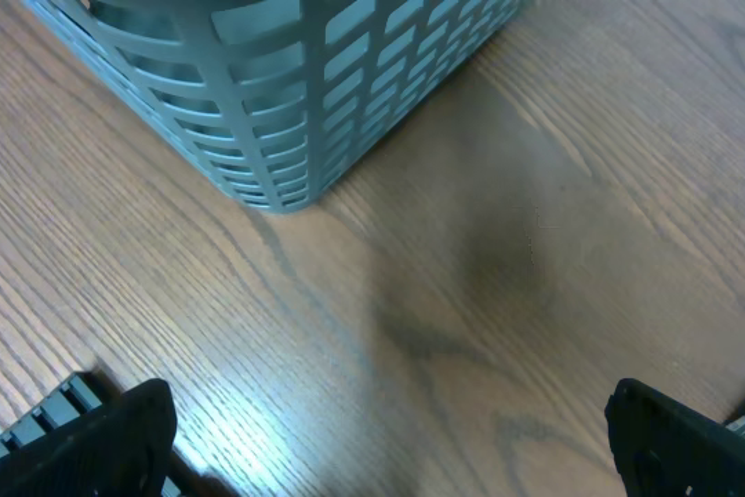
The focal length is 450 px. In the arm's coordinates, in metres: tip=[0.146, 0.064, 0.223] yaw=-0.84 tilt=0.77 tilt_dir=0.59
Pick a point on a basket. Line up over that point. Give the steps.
Basket: pixel (269, 83)
Spot straight below the gripper: (342, 395)
Offset right in the picture ≈ -0.037 m
Offset up in the picture ≈ 0.106 m
Picture right, in the arm's axes = (cos(yaw), sin(yaw)) = (cos(-0.84), sin(-0.84)) = (0.667, -0.745)
Picture up, in the arm's axes = (-sin(yaw), cos(yaw)) = (0.745, 0.667)
Move = offset right × picture right + offset up × picture up = -0.037 × (0.667, -0.745) + 0.106 × (0.745, 0.667) = (0.054, 0.098) m
New position = tip + move = (0.146, 0.064) + (0.054, 0.098) = (0.200, 0.162) m
Length of the move = √(0.054² + 0.098²) = 0.112 m
Lined up to begin with (within 0.02 m)? 0.112 ≥ 0.02, so no
